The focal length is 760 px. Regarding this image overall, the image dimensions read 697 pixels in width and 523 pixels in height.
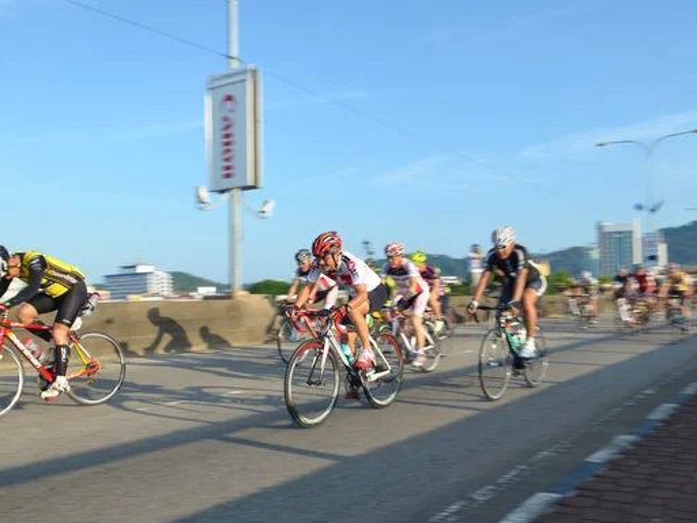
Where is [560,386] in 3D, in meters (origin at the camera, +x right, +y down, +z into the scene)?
(2.77, 1.63, 9.93)

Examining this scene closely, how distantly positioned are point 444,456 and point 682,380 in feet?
18.4

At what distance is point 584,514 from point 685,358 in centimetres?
1037

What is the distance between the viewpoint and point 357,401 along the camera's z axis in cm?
877

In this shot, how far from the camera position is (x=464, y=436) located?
664 cm

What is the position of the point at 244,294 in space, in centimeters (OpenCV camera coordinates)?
(-244, 78, 1767)

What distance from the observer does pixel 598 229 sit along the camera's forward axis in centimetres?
7298

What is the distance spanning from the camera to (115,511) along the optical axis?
4435 millimetres

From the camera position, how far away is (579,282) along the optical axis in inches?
973

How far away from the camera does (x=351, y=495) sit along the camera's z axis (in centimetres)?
479

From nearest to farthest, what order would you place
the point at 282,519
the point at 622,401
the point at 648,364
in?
the point at 282,519 → the point at 622,401 → the point at 648,364

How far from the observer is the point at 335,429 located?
7.01 metres

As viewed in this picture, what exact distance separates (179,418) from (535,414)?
11.9 feet

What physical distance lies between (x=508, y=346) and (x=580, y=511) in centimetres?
522

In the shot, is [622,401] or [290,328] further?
[290,328]

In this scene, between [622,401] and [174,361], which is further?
[174,361]

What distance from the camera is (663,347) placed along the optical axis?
15832 mm

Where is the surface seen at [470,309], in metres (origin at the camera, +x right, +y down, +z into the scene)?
(1.36, 0.54, 8.48)

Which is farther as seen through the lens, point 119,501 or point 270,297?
point 270,297

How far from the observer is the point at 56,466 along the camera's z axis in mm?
5592

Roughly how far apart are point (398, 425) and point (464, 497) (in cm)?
250

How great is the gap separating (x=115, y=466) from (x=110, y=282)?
23.1m

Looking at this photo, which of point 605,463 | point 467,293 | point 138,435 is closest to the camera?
point 605,463
